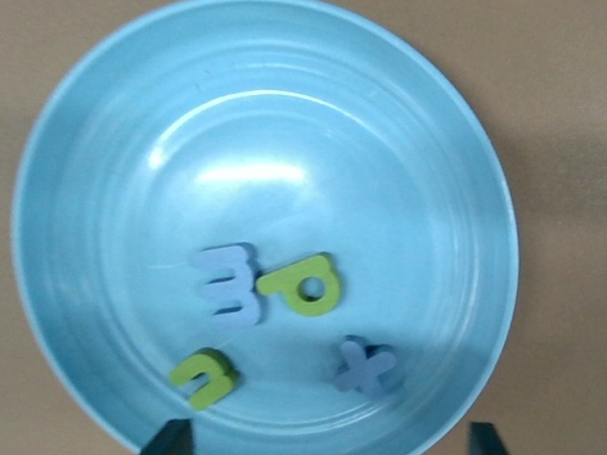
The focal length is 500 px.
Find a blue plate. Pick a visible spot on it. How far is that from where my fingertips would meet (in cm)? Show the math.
Where the fingertips would meet: at (330, 452), depth ~ 16.4 cm
Blue plate: at (268, 79), depth ~ 19.3 cm
Forward = object depth - fingertip depth = 19.3 - 16.4 = 2.9 cm
Right of the fingertips ~ -2.6 cm
Down from the fingertips ~ -13.4 cm
Total distance = sqrt(forward**2 + right**2 + down**2) = sqrt(2.9**2 + (-2.6)**2 + (-13.4)**2) = 14.0 cm
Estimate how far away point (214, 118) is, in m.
0.20
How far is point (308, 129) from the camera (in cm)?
20.0
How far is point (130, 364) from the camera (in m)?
0.22
